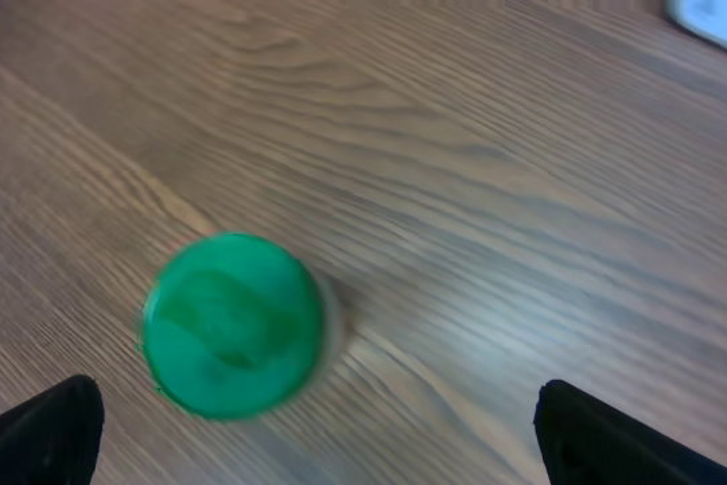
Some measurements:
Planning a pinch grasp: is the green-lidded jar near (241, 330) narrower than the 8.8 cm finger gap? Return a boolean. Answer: True
